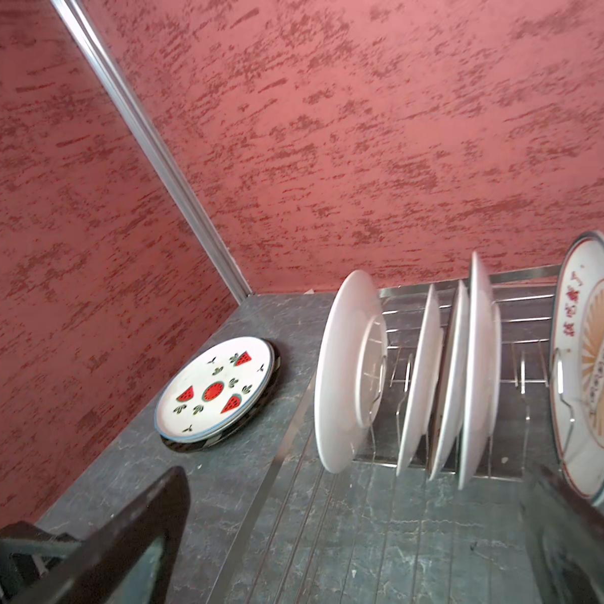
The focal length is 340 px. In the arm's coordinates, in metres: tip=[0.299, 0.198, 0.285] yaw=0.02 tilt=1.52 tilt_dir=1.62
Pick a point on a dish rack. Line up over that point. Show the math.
Dish rack: pixel (364, 533)
Where the gripper would land: below the picture
Error right in the picture ~ -0.089 m
Error up in the picture ~ 0.129 m
Picture right, in the arm's axes = (cos(yaw), sin(yaw)) = (cos(0.02), sin(0.02)) = (1.000, 0.020)
Picture up, in the arm's axes = (-sin(yaw), cos(yaw)) = (-0.020, 1.000)
Move = error right * picture right + error up * picture up = -0.089 * (1.000, 0.020) + 0.129 * (-0.020, 1.000) = (-0.092, 0.127) m
New position = tip + move = (0.299, 0.198) + (-0.092, 0.127) = (0.207, 0.325) m
Distance to move = sqrt((-0.092)**2 + 0.127**2) = 0.157 m
Lined up before the move (within 0.02 m)? 0.157 >= 0.02, so no
